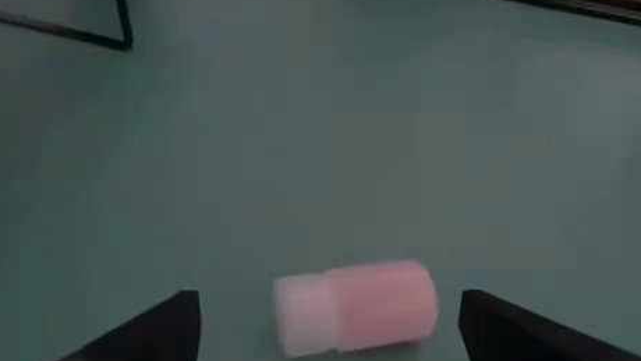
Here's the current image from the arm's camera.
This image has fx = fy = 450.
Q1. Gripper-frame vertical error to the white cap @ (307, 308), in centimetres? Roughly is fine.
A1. Move the gripper 3 centimetres down.

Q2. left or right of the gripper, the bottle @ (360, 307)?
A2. Right, that's it.

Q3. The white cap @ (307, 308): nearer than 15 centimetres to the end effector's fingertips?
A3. Yes.

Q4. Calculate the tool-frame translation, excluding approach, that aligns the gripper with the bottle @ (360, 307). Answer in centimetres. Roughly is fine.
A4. Shift 2 centimetres right and 3 centimetres down.

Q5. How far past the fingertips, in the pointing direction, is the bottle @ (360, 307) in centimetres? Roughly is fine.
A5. I'd say 6 centimetres.

